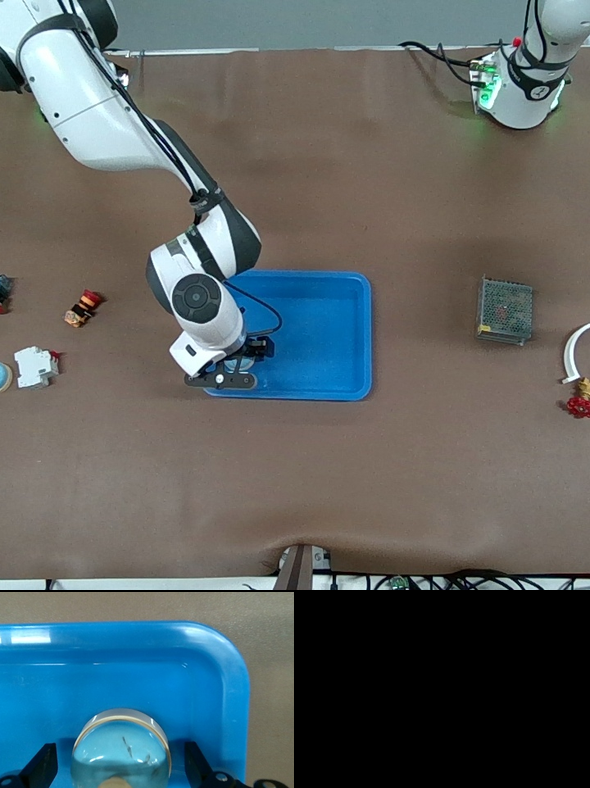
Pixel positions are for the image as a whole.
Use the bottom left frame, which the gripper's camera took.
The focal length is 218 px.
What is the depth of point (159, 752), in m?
0.121
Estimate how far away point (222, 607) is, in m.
0.139
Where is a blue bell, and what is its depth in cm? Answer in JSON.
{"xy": [121, 750], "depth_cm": 11.4}
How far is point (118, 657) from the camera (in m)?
0.136
